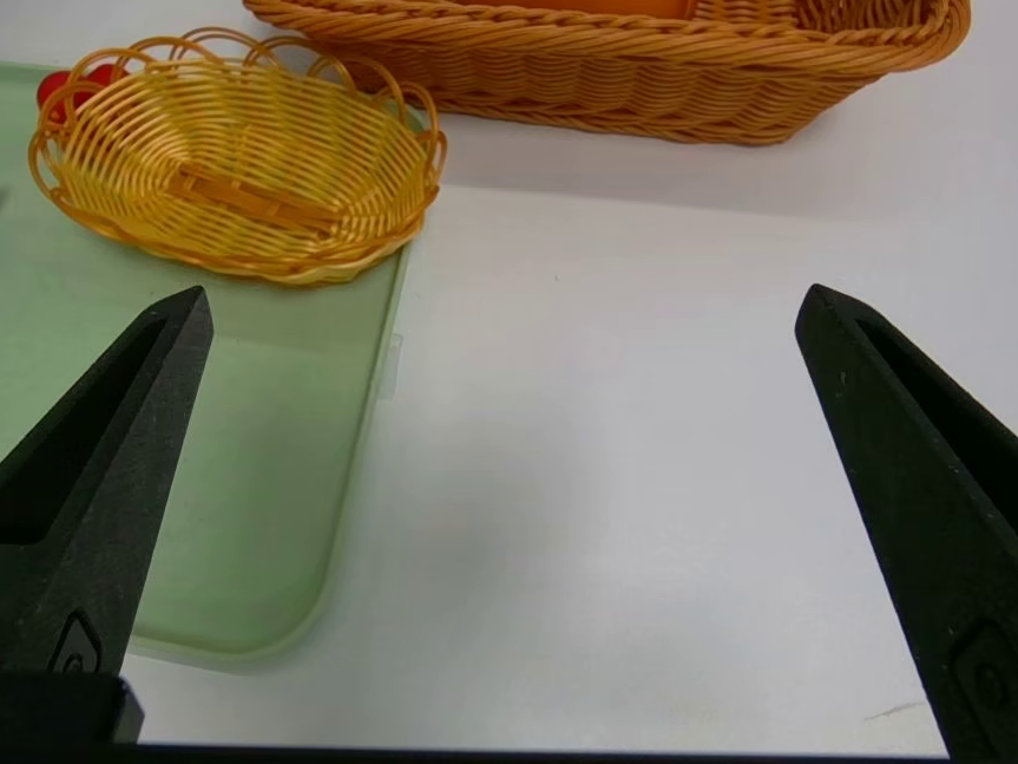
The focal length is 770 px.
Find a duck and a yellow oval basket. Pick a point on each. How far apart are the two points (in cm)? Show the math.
Duck: pixel (54, 86), depth ≈ 36.2 cm
Yellow oval basket: pixel (241, 162), depth ≈ 36.4 cm
Difference in the image plane ≈ 9.6 cm
Depth difference = 36.4 - 36.2 = 0.2 cm
Total distance = √(difference in the image plane² + depth difference²) = √(9.6² + 0.2²) = 9.6 cm
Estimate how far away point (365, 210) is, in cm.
36.0
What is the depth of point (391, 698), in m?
0.27
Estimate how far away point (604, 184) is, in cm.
37.2
